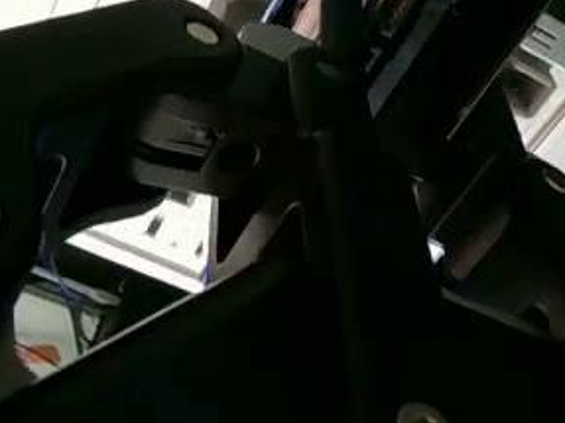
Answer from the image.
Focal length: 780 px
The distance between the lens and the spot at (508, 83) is 0.456 meters.
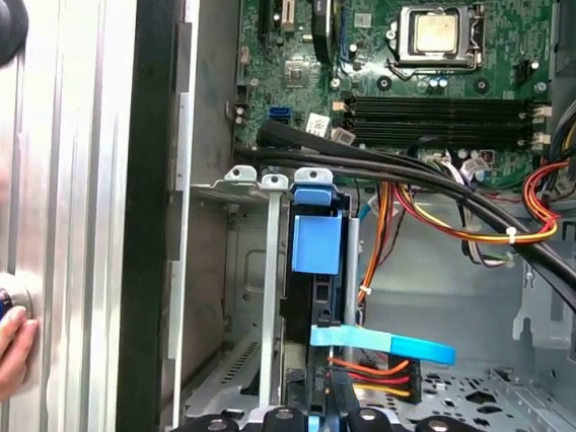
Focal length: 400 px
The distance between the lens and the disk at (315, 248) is 0.183 meters.
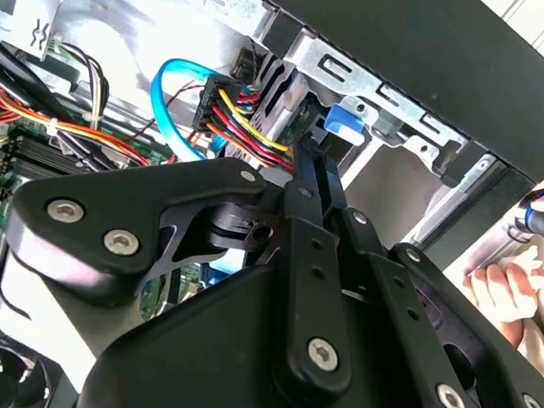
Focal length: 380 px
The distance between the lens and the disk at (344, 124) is 0.148 meters.
